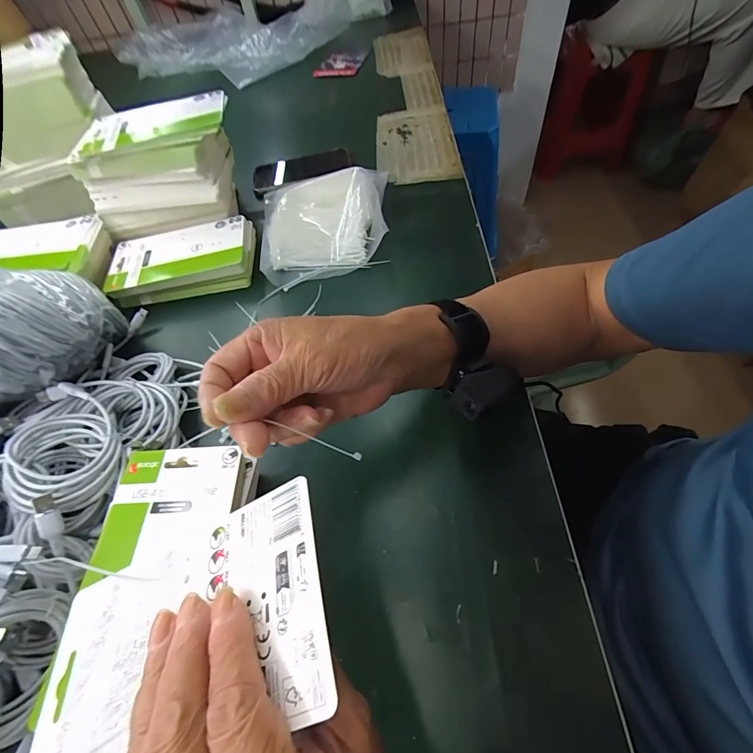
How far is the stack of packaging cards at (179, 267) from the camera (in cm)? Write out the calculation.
Endpoints: (105, 279), (255, 249)
Physical span: about 20.9 cm
Span in the image = sqrt((255 - 105)^2 + (279 - 249)^2) = 153 px
Focal length: about 380 px
Depth = focal length * physical span / span in the image = 380 * 20.9 / 153 = 51.9 cm
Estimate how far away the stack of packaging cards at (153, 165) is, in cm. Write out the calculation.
Endpoints: (74, 176), (229, 142)
Physical span: about 22.2 cm
Span in the image = sqrt((229 - 74)^2 + (176 - 142)^2) = 159 px
Depth = focal length * physical span / span in the image = 380 * 22.2 / 159 = 53.1 cm
